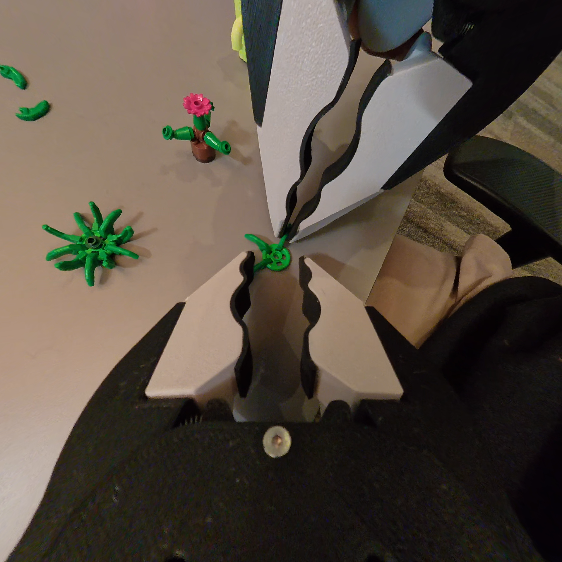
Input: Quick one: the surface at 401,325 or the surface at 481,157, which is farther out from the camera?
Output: the surface at 481,157
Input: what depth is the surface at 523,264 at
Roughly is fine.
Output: 13 inches
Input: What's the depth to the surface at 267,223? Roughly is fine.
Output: 6 inches
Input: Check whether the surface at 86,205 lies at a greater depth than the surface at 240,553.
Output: yes
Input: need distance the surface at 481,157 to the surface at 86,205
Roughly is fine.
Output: 14 inches
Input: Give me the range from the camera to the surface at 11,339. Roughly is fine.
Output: 5 inches
